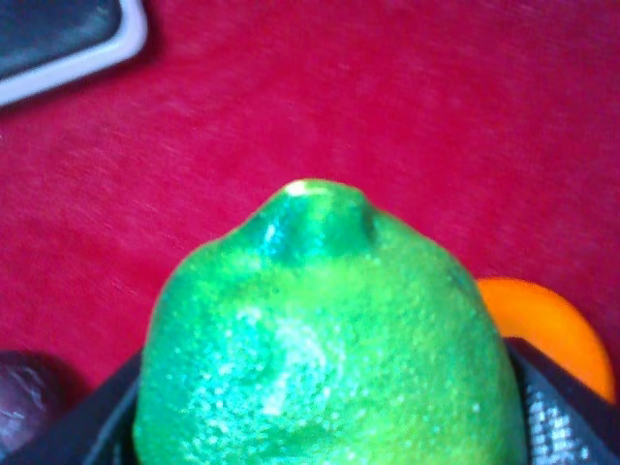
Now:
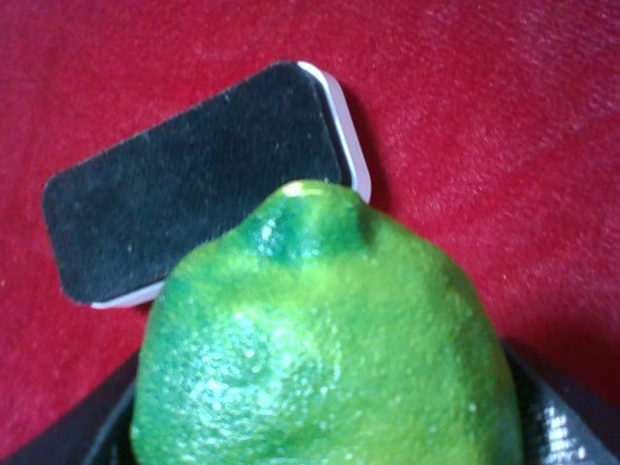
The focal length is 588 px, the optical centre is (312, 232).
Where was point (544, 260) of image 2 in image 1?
[270, 90]
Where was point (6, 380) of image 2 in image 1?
out of view
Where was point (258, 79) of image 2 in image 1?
out of view
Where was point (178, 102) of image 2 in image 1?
out of view
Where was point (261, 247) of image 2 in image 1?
moved
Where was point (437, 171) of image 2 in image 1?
[199, 22]
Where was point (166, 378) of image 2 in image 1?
moved
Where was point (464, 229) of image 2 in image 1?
[218, 67]
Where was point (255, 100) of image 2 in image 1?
out of view
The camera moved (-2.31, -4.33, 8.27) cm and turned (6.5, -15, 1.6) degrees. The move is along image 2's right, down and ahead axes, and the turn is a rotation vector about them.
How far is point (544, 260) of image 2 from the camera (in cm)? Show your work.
Match in image 1: (270, 90)
Lens distortion: small
Without the rotation = (270, 90) rotated by (-6.5, 15, -1.6) degrees = (422, 157)
Shift in x = 422 - 544 = -122 px
Pixels from centre = 422 - 312 = 110 px
Depth = (focal length * move right - pixels from centre * move ahead) / shift = (588 * (-2.31) - 110 * 8.27) / (-122) = (-1358.28 - 909.7) / (-122) = -2267.98 / (-122) = 18.6 cm
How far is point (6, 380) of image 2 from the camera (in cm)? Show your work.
Match in image 1: out of view, so can't triangulate
Estimated depth ≈ 28.4 cm
